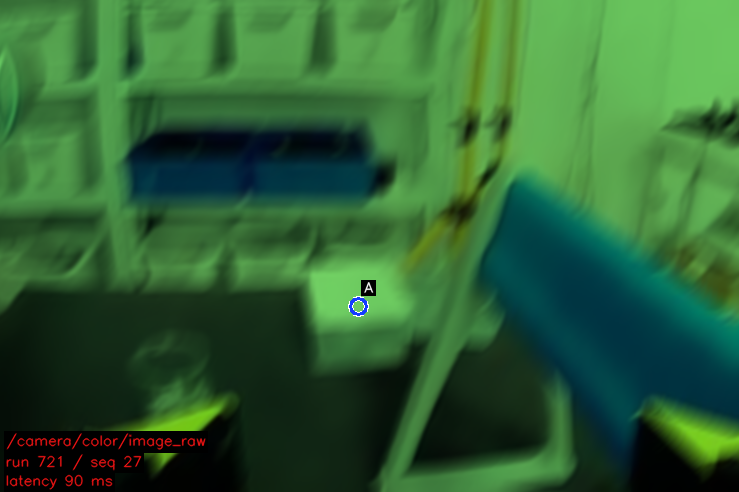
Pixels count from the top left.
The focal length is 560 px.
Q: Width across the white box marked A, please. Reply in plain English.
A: 0.108 m, roughly.
